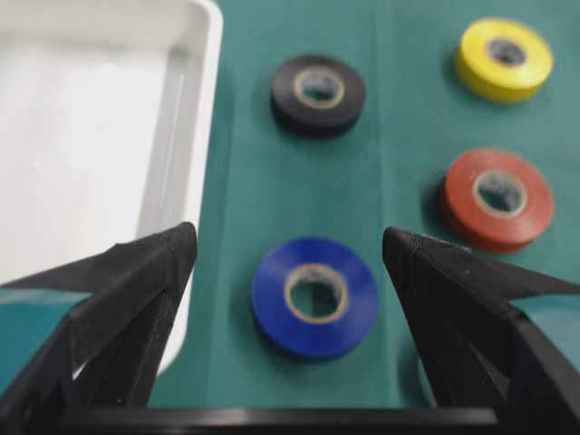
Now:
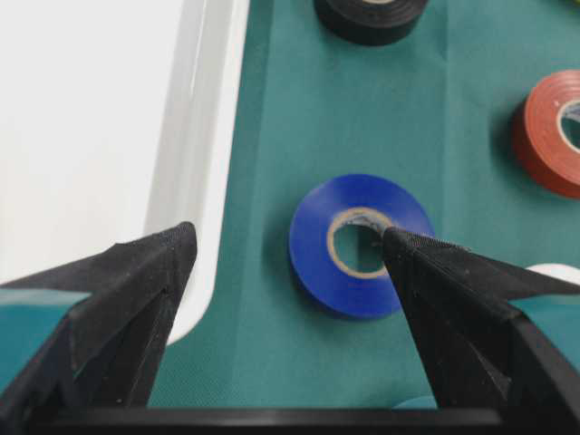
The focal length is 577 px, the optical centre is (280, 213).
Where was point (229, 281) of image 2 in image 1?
[201, 333]
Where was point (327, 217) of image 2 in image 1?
[284, 273]
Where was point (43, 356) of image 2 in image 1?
on the gripper
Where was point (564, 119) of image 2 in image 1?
[482, 188]
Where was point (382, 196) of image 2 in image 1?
[330, 254]
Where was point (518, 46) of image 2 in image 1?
[439, 133]
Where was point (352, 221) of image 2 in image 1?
[306, 278]
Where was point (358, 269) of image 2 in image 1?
[313, 316]
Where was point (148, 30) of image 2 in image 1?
[130, 132]
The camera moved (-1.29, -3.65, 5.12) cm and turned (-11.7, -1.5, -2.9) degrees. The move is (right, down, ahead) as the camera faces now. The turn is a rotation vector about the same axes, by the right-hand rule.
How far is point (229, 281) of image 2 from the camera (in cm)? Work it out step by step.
In image 1: (201, 333)
Lens distortion: small
Corrected for the turn = (201, 333) rotated by (11.7, 1.5, 2.9) degrees = (215, 210)
Shift in y = 210 - 281 = -71 px
Pixels from centre = 210 - 213 = -3 px
Depth = (focal length * move down - pixels from centre * move ahead) / shift = (577 * (-3.65) - (-3) * 5.12) / (-71) = (-2106.05 - (-15.36)) / (-71) = -2090.69 / (-71) = 29.4 cm
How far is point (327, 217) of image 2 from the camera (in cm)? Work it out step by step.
In image 1: (284, 273)
Lens distortion: small
Corrected for the turn = (284, 273) rotated by (11.7, 1.5, 2.9) degrees = (299, 155)
Shift in y = 155 - 217 = -62 px
Pixels from centre = 155 - 213 = -58 px
Depth = (focal length * move down - pixels from centre * move ahead) / shift = (577 * (-3.65) - (-58) * 5.12) / (-62) = (-2106.05 - (-296.96)) / (-62) = -1809.09 / (-62) = 29.2 cm
